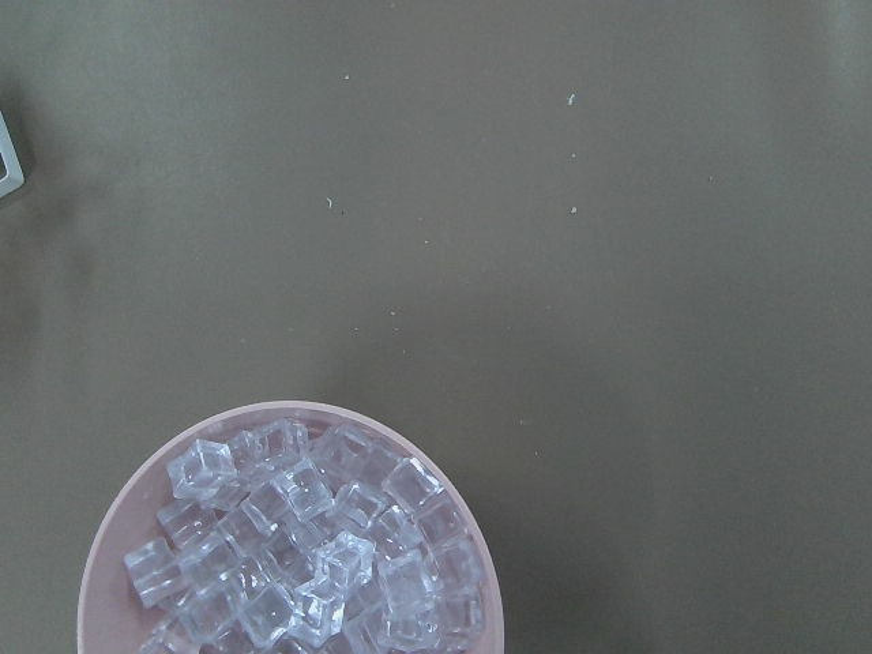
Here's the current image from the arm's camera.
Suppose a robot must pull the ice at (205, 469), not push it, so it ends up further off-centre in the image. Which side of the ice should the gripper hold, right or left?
Left.
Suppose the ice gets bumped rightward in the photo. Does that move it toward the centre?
Yes.
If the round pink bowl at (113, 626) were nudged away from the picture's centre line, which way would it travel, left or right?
Left.
